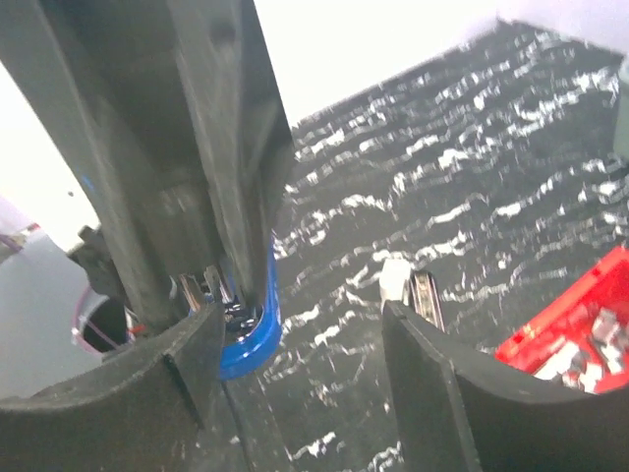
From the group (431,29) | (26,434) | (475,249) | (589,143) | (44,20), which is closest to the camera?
(26,434)

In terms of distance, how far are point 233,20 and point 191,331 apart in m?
0.09

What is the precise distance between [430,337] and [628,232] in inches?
18.00

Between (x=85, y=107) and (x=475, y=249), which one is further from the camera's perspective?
(x=475, y=249)

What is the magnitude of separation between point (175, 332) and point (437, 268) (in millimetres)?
402

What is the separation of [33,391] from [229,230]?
504 mm

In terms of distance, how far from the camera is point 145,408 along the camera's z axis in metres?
0.08

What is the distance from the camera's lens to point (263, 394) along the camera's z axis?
1.373ft

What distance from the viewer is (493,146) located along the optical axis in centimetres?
59.1

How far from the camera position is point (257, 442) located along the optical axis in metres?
0.39

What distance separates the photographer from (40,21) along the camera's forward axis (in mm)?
117

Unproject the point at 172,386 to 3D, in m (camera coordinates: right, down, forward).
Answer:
(-0.033, 0.035, 0.097)

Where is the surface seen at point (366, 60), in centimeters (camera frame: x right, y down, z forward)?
(9.7, -33.1, 80.6)

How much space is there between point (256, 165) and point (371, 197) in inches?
17.45

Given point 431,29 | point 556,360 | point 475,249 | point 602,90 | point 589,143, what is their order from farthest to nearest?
1. point 431,29
2. point 602,90
3. point 589,143
4. point 475,249
5. point 556,360

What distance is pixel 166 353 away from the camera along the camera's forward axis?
95mm

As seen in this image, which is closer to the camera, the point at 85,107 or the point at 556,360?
the point at 85,107

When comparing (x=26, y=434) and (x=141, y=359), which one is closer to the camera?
(x=26, y=434)

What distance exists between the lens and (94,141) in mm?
126

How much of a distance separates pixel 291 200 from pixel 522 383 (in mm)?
551

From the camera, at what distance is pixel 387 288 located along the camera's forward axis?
415 millimetres

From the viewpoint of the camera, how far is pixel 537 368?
358 millimetres

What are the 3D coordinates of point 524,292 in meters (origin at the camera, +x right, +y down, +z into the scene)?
(0.211, 0.057, 0.429)
